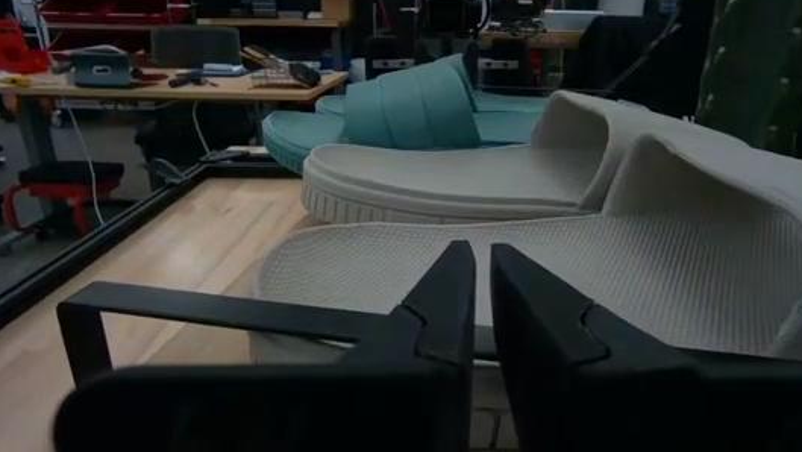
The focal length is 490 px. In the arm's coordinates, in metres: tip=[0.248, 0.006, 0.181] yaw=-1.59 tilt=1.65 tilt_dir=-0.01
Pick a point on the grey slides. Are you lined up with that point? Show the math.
Grey slides: at (661, 232)
Going straight down, the gripper lands: below the picture
Offset right in the picture ≈ 0.070 m
Offset up in the picture ≈ 0.062 m
Picture right, in the arm's axes = (cos(yaw), sin(yaw)) = (cos(-1.59), sin(-1.59)) = (-0.019, -1.000)
Picture up, in the arm's axes = (-sin(yaw), cos(yaw)) = (1.000, -0.019)
Move = offset right * picture right + offset up * picture up = 0.070 * (-0.019, -1.000) + 0.062 * (1.000, -0.019) = (0.061, -0.071) m
Target = tip + move = (0.248, 0.006) + (0.061, -0.071) = (0.309, -0.065) m
Distance to move = sqrt(0.061^2 + (-0.071)^2) = 0.094 m
Lined up (within 0.02 m)? 0.094 >= 0.02, so no
